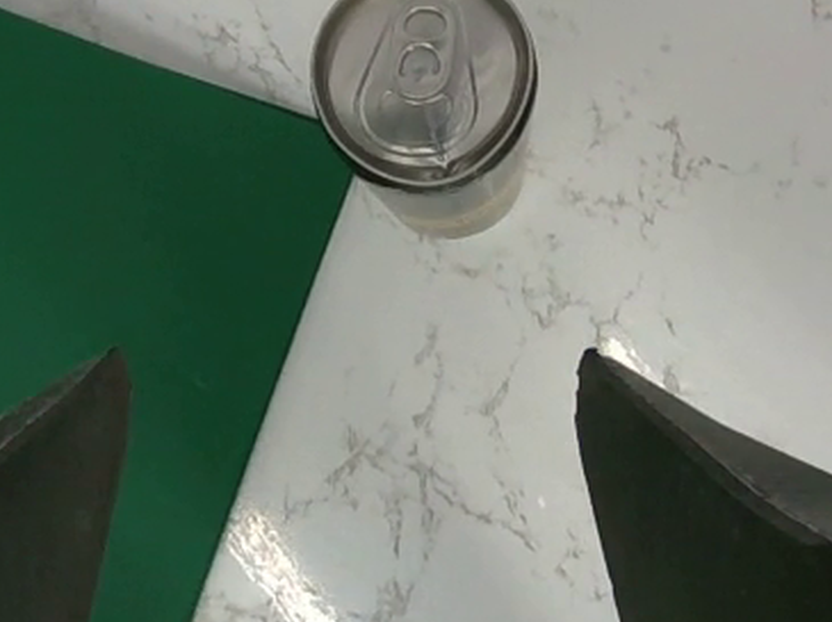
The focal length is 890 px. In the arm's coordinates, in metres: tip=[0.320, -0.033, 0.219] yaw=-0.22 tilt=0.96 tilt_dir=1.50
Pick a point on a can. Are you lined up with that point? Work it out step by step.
Can: at (422, 74)
Going straight down, the gripper lands at: (464, 348)
Error right in the picture ≈ 0.005 m, ignoring height (the point only appears left of the landing spot because of the viewpoint)
Error up in the picture ≈ 0.069 m
Picture right, in the arm's axes = (cos(yaw), sin(yaw)) = (cos(-0.22), sin(-0.22)) = (0.976, -0.218)
Picture up, in the arm's axes = (-sin(yaw), cos(yaw)) = (0.218, 0.976)
Move = error right × picture right + error up × picture up = 0.005 × (0.976, -0.218) + 0.069 × (0.218, 0.976) = (0.020, 0.066) m
New position = tip + move = (0.320, -0.033) + (0.020, 0.066) = (0.340, 0.033) m
Distance to move = √(0.020² + 0.066²) = 0.069 m
Lined up (within 0.02 m)? 0.069 ≥ 0.02, so no
